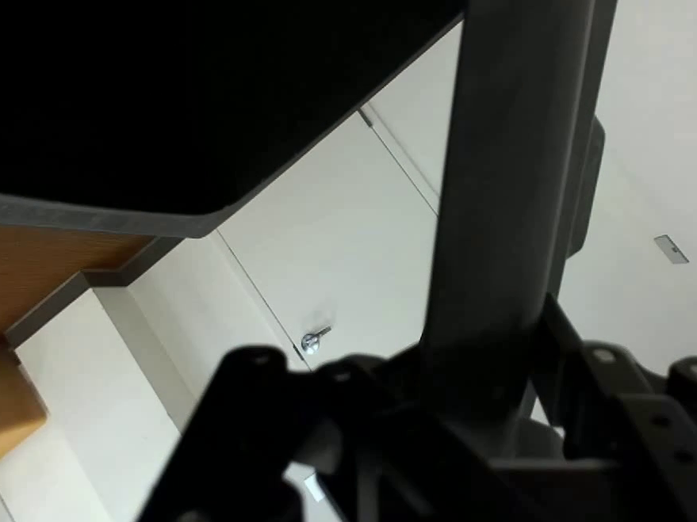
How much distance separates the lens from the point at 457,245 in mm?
136

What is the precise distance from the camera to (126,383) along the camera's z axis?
2.770 m

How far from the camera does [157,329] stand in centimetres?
297.4

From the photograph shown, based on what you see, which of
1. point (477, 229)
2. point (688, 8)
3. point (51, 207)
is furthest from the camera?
point (688, 8)

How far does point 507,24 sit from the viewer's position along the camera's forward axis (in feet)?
0.403

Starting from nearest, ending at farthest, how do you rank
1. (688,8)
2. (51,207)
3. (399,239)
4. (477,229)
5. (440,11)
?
(477,229) < (51,207) < (440,11) < (688,8) < (399,239)

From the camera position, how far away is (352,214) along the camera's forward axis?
2680 mm

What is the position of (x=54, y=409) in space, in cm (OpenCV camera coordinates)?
(-140.5, 71.6, 288.2)

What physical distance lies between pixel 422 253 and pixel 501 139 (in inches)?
96.56

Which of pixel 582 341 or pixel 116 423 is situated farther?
pixel 116 423

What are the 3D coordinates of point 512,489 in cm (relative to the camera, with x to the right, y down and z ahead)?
(2.2, 3.1, 7.8)

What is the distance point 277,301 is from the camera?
2766 millimetres

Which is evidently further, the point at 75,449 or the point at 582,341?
the point at 75,449

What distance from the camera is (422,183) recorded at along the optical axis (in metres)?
2.596

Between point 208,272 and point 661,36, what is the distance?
84.64 inches

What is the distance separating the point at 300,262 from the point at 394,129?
754 millimetres

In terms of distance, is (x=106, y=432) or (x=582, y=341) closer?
(x=582, y=341)

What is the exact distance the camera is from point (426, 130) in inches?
102.69

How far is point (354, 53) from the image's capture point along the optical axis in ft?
1.851

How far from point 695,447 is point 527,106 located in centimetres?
7.6

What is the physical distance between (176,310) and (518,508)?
9.888 feet

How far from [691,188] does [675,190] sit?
45 mm

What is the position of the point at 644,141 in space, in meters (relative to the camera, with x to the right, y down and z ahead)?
(0.906, -0.367, 1.733)
